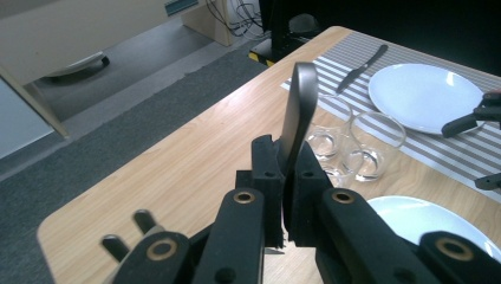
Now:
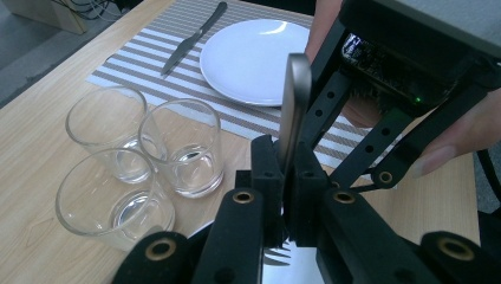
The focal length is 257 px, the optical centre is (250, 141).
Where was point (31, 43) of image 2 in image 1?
[191, 48]
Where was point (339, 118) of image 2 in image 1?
[489, 157]
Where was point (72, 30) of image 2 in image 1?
[222, 42]
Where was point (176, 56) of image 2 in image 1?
[347, 81]
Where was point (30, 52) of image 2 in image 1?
[189, 54]
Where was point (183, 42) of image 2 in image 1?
[352, 71]
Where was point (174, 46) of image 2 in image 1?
[344, 73]
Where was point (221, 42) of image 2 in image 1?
[385, 76]
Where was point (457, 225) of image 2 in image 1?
out of view
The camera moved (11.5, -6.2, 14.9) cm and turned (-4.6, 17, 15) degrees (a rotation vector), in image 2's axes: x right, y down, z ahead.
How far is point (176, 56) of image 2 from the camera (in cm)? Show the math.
Match in image 1: (347, 81)
Lens distortion: small
Without the rotation = (347, 81) rotated by (4.6, -17, -15) degrees = (248, 50)
Shift in x = 248 − 176 = 72 px
Pixels from centre = 248 − 250 = -2 px
Depth = (focal length × move right − pixels from centre × move ahead) ÷ shift = (257 × 11.5 − (-2) × 14.9) ÷ 72 = (2955.5 − (-29.8)) ÷ 72 = 2985.3 ÷ 72 = 41.5 cm
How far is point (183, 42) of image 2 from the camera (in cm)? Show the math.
Match in image 1: (352, 71)
Lens distortion: small
Without the rotation = (352, 71) rotated by (4.6, -17, -15) degrees = (250, 39)
Shift in x = 250 − 183 = 67 px
Pixels from centre = 250 − 250 = 0 px
Depth = (focal length × move right − pixels from centre × move ahead) ÷ shift = (257 × 11.5 − 0 × 14.9) ÷ 67 = (2955.5 − 0) ÷ 67 = 2955.5 ÷ 67 = 44.1 cm
